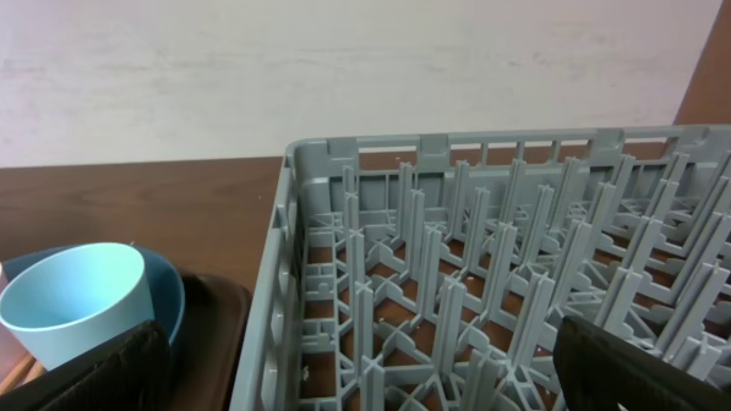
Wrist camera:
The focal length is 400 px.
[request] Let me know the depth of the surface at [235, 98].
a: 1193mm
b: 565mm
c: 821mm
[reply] b
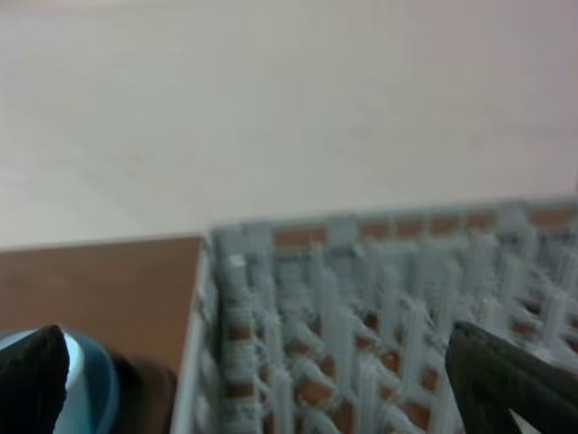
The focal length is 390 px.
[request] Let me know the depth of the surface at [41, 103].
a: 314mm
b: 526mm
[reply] b
